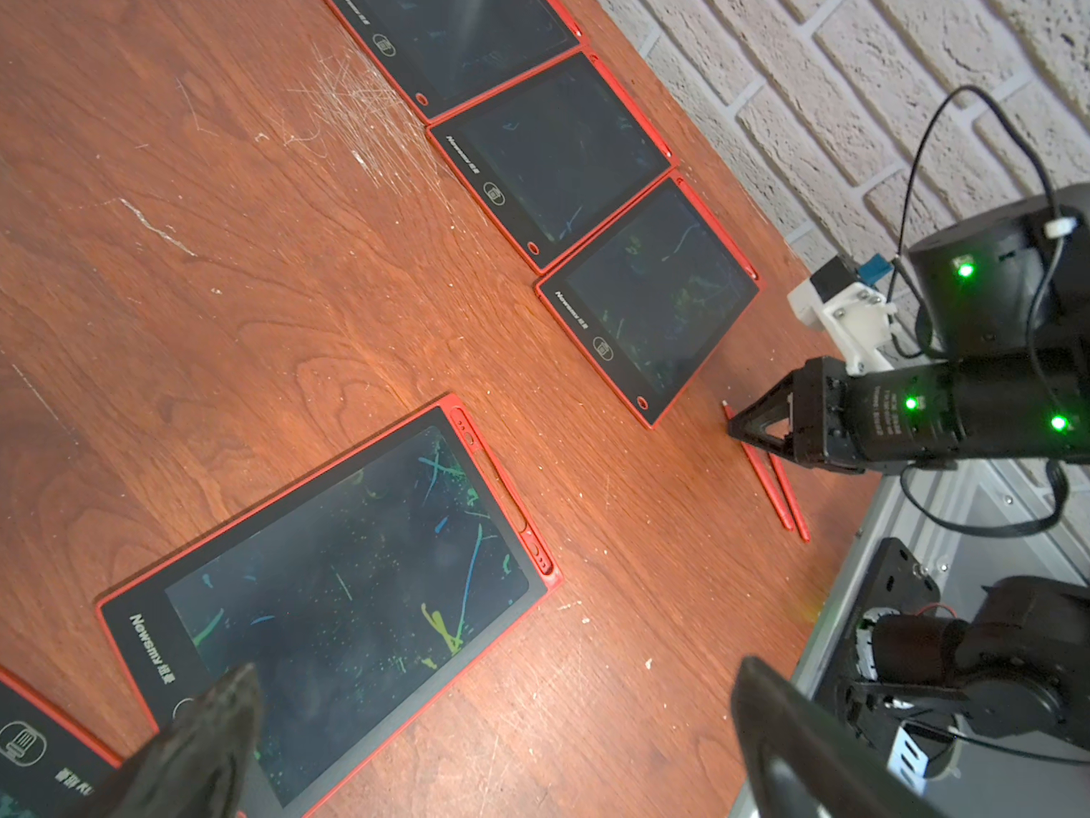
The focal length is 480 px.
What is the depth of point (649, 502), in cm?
36.7
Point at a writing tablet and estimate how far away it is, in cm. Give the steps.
Position in the image: (552, 150)
Edges: (507, 89), (607, 219)
Size in the image = √((607 - 507)² + (219 - 89)²) = 164 px
True size ≈ 13.9 cm
Distance = focal length × true size / size in the image = 480 × 13.9 / 164 = 40.7 cm
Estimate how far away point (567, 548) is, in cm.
33.5
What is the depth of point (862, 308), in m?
0.34
